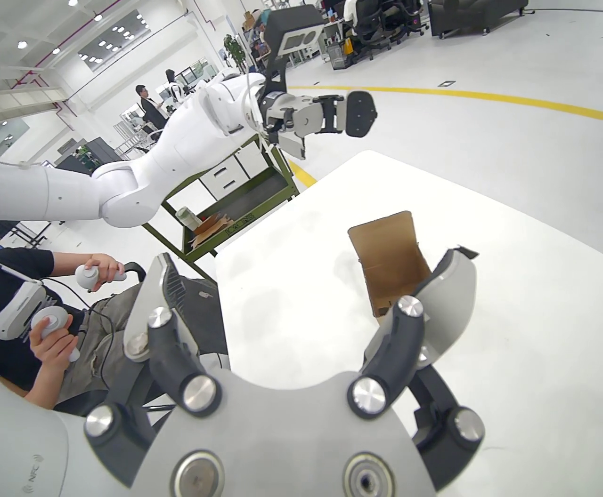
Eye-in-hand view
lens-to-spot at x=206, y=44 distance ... 4712 mm
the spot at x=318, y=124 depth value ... 290 mm
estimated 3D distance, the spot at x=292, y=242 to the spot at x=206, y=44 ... 6297 mm
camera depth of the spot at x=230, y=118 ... 355 mm
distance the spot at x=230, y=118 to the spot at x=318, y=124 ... 154 mm
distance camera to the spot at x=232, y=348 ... 465 mm
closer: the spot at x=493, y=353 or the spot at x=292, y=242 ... The spot at x=493, y=353
